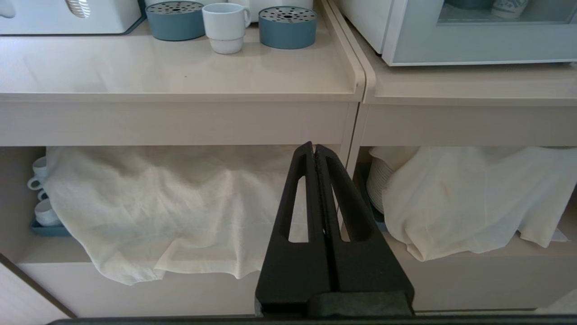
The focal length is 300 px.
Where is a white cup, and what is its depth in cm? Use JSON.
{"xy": [47, 218], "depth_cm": 78.1}
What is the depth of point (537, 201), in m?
0.77
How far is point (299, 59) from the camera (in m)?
0.54
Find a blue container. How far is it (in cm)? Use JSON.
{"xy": [287, 23], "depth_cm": 54.3}
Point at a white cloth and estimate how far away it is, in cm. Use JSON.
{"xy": [165, 208], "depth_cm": 74.2}
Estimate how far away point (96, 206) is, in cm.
74.2
